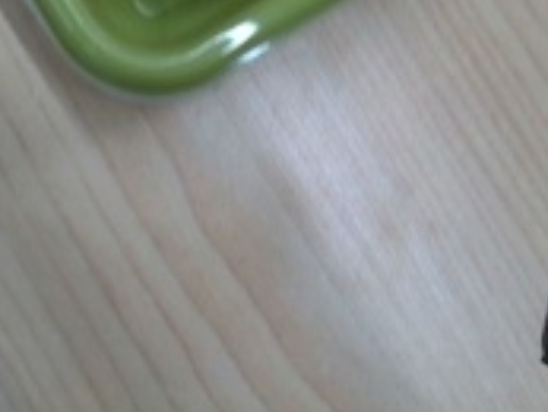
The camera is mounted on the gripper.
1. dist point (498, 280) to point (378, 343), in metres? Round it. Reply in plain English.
I get 0.03 m.
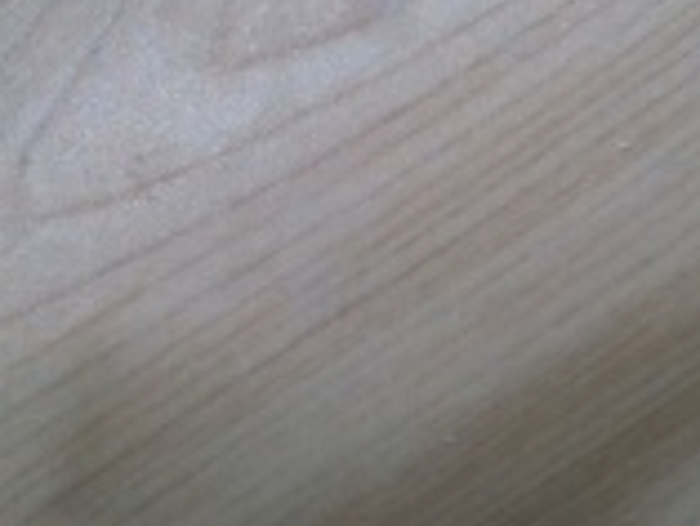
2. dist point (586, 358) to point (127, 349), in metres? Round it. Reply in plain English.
I get 0.05 m.
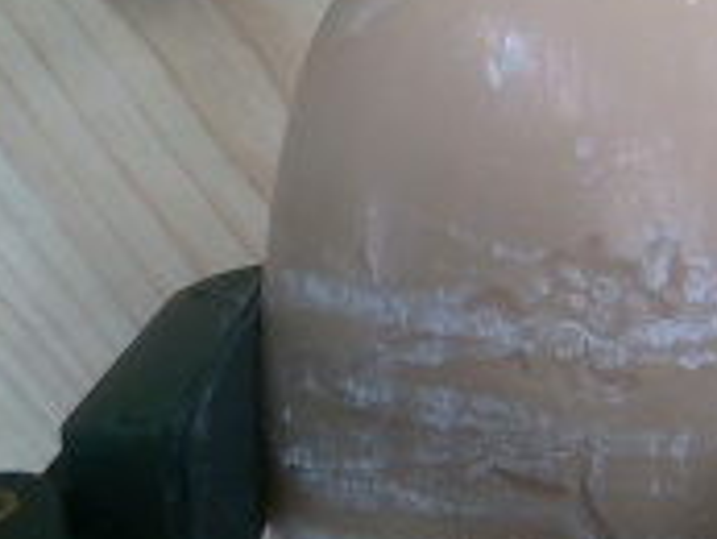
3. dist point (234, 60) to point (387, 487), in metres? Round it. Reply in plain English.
I get 0.10 m.
